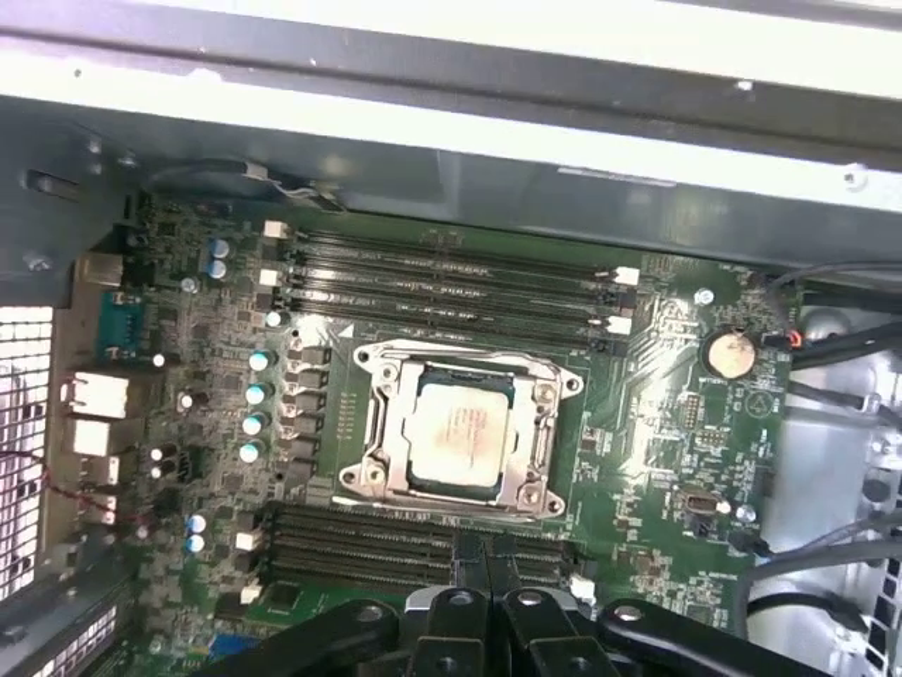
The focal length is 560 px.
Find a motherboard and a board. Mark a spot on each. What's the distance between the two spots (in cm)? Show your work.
Motherboard: pixel (384, 387), depth: about 24.9 cm
Board: pixel (658, 429), depth: about 25.1 cm
Offset in the image plane: about 12.5 cm
Depth offset = 25.1 - 24.9 = 0.2 cm
Total distance = sqrt(offset in the image plane^2 + depth offset^2) = sqrt(12.5^2 + 0.2^2) = 12.5 cm
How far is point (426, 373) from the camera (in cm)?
24.8
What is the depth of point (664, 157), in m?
0.10
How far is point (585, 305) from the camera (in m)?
0.24
